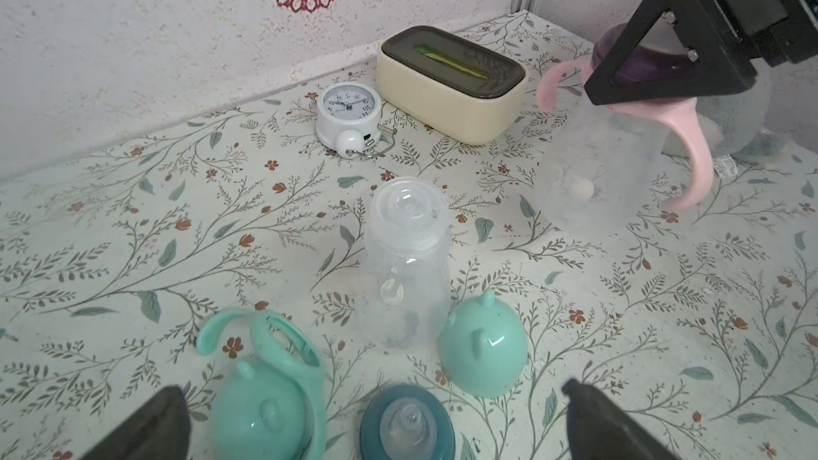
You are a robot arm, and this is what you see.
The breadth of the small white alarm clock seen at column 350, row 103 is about eight centimetres.
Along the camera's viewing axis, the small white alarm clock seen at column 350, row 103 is fifty centimetres out.
